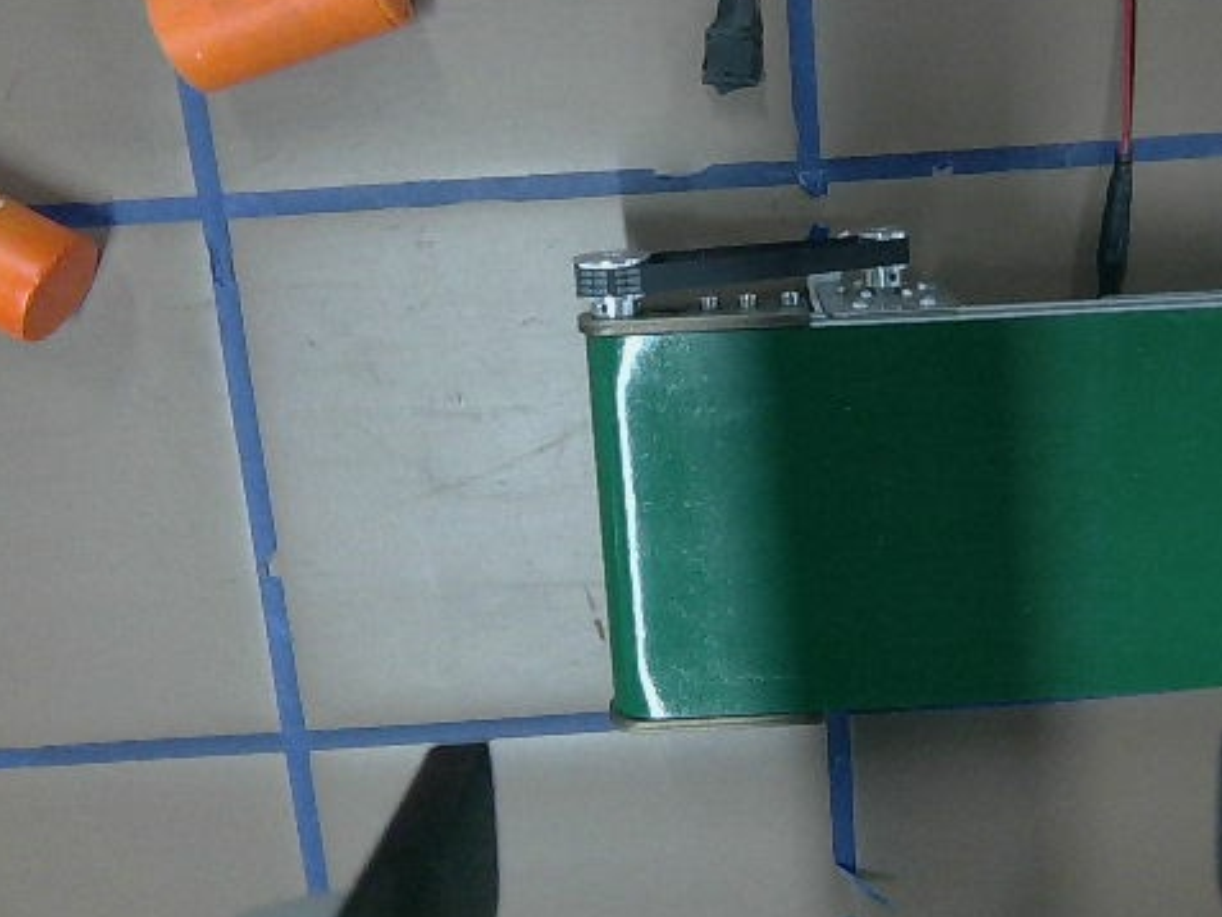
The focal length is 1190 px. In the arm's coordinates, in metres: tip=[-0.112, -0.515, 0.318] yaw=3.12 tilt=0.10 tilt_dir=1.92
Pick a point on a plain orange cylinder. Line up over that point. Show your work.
Plain orange cylinder: at (254, 8)
Spot straight below the gripper: (768, 347)
Offset right in the image: about -0.178 m
Offset up in the image: about 0.120 m
Image right, in the arm's axes = (cos(yaw), sin(yaw)) = (cos(3.12), sin(3.12)) = (-1.000, 0.022)
Image up, in the arm's axes = (-sin(yaw), cos(yaw)) = (-0.022, -1.000)
Move = offset right * image right + offset up * image up = -0.178 * (-1.000, 0.022) + 0.120 * (-0.022, -1.000) = (0.175, -0.124) m
Goal = tip + move = (-0.112, -0.515) + (0.175, -0.124) = (0.063, -0.639) m
Length of the move = sqrt(0.175^2 + (-0.124)^2) = 0.214 m
Lined up to begin with (within 0.02 m)? 0.214 >= 0.02, so no
